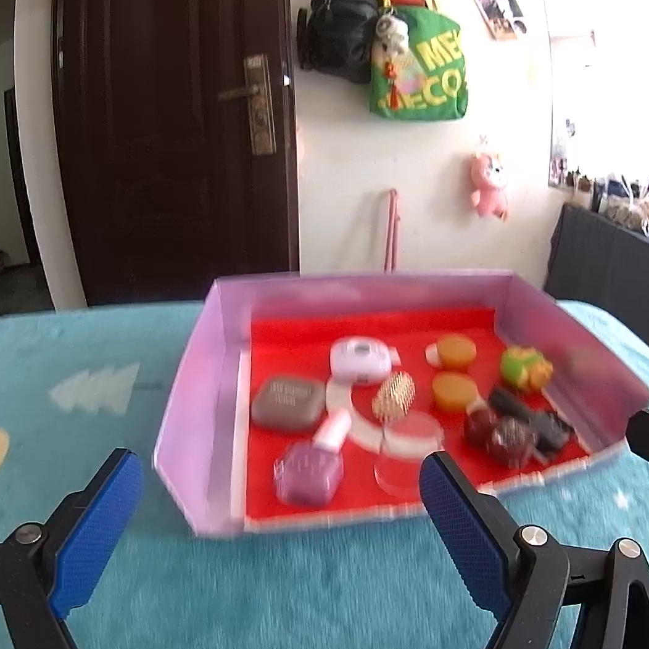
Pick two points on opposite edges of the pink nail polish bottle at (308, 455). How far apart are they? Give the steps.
True span ≈ 3.3 cm
Endpoints: (286, 452), (342, 460)
Span in pixels = √((342 − 286)² + (460 − 452)²) = 57 px
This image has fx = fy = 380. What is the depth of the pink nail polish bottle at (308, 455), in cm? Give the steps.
Distance = focal length × true span ÷ span in pixels = 380 × 3.3 ÷ 57 = 22.0 cm
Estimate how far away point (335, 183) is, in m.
1.169
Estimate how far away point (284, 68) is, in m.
0.728
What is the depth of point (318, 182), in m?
1.171
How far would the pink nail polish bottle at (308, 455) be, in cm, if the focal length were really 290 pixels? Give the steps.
Distance = focal length × true span ÷ span in pixels = 290 × 3.3 ÷ 57 = 16.8 cm
